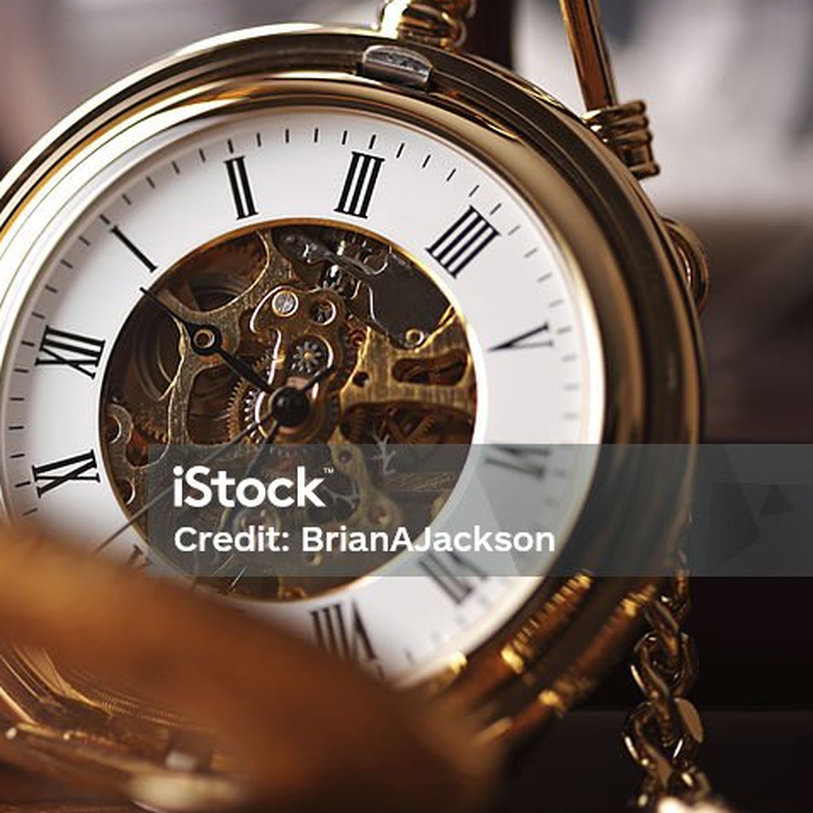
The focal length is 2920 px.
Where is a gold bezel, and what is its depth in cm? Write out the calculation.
Position in the image: (504, 145)
Edges: (17, 165), (693, 437)
Apparent size = sqrt((693 - 17)^2 + (437 - 165)^2) = 729 px
Actual size ≈ 4.3 cm
Distance = focal length * actual size / apparent size = 2920 * 4.3 / 729 = 17.2 cm
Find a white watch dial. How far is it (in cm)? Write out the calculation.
Position in the image: (313, 322)
Edges: (4, 307), (601, 395)
Apparent size = sqrt((601 - 4)^2 + (395 - 307)^2) = 603 px
Actual size ≈ 3.6 cm
Distance = focal length * actual size / apparent size = 2920 * 3.6 / 603 = 17.4 cm
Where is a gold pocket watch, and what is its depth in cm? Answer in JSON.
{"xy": [349, 305], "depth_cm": 17.6}
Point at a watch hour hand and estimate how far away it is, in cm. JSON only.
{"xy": [211, 344], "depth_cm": 17.7}
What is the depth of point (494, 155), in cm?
17.3
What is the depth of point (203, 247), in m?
0.178
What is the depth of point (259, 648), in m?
0.156
